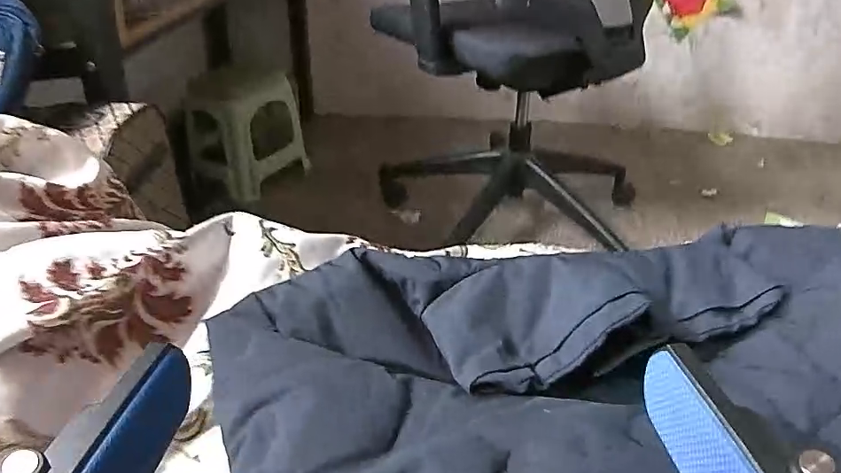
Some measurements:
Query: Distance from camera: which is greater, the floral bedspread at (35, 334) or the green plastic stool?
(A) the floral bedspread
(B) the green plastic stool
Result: B
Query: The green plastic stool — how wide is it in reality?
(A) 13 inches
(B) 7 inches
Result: A
